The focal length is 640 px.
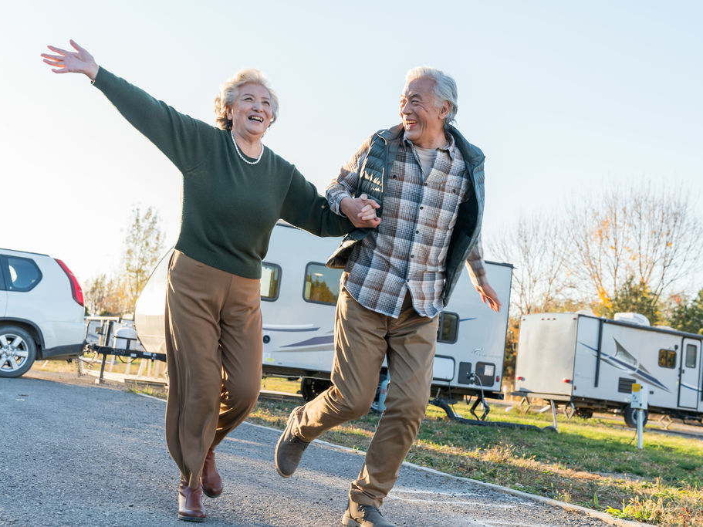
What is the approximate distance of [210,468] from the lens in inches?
122

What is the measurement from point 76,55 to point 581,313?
1493 centimetres

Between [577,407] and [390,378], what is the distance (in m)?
15.1

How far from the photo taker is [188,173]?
9.61ft

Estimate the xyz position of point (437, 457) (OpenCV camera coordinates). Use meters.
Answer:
(0.79, 1.79, 5.94)

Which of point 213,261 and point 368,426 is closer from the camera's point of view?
point 213,261

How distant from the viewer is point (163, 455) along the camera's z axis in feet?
14.3

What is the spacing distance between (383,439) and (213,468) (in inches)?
33.1

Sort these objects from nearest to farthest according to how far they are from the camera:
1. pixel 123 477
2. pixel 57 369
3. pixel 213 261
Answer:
pixel 213 261
pixel 123 477
pixel 57 369

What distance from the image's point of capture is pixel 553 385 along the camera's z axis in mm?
15497

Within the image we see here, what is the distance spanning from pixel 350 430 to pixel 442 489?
350 centimetres

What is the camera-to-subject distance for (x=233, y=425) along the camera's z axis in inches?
122

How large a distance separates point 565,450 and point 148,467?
5791 millimetres

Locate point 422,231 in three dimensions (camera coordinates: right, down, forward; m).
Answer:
(0.35, -0.16, 3.20)

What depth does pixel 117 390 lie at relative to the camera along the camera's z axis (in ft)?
29.5

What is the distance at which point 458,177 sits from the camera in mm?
3269

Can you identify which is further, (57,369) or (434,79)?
(57,369)

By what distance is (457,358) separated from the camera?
11685 millimetres

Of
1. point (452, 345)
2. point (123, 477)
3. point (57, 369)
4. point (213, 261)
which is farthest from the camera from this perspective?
point (57, 369)

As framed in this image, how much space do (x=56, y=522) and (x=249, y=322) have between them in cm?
112

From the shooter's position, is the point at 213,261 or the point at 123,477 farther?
the point at 123,477

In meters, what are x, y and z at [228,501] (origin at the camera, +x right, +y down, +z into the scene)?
(-0.62, 1.20, 3.23)

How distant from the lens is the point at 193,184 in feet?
9.62
